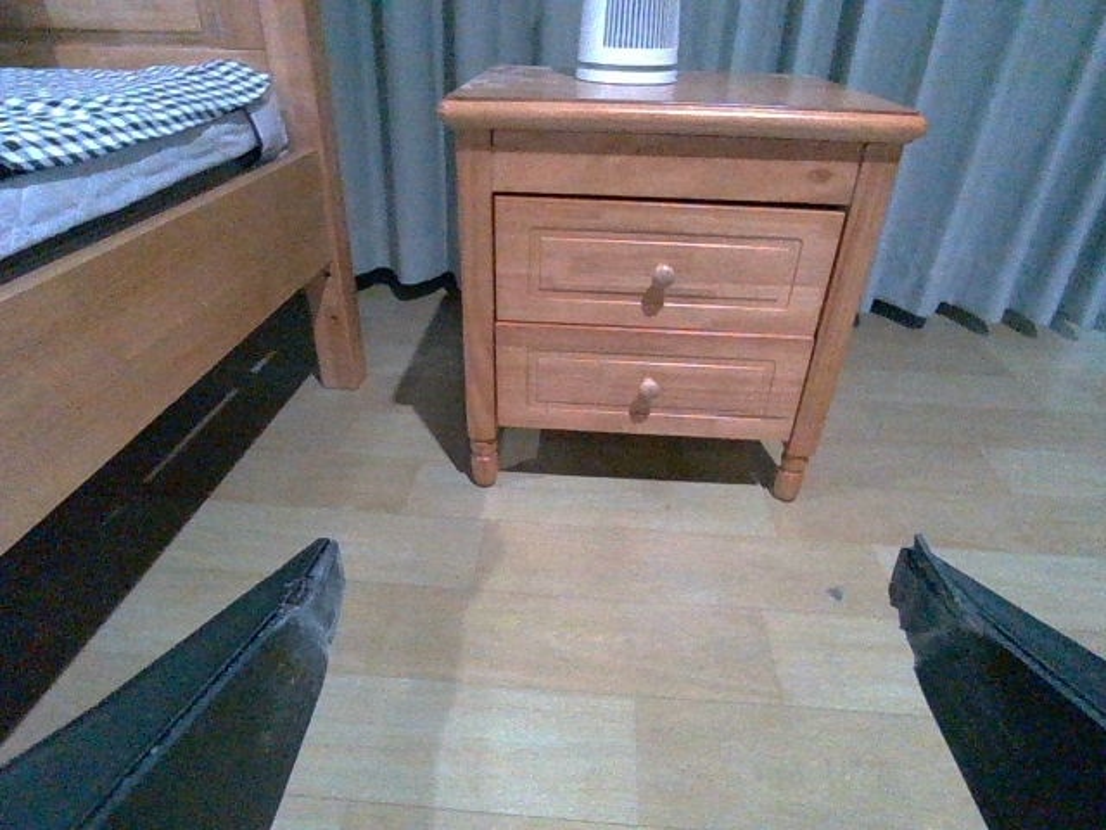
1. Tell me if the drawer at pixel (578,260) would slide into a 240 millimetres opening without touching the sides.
yes
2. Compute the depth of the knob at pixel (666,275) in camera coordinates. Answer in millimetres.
730 millimetres
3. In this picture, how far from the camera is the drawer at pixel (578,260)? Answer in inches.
28.6 inches
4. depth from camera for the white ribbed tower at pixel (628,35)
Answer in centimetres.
75.3 centimetres
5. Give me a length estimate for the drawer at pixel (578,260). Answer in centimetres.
35.1 centimetres
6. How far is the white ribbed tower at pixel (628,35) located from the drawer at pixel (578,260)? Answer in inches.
10.3 inches
